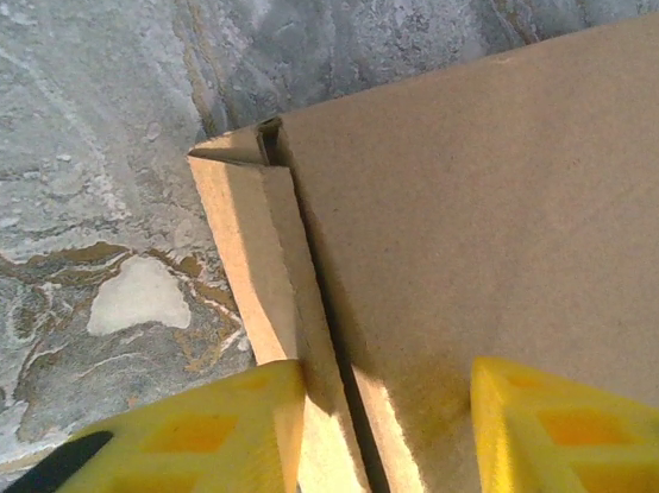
What movement along the gripper's own three axes takes its tips to the box at pixel [537, 204]?
Answer: 0.038 m to the right, 0.023 m up, 0.036 m forward
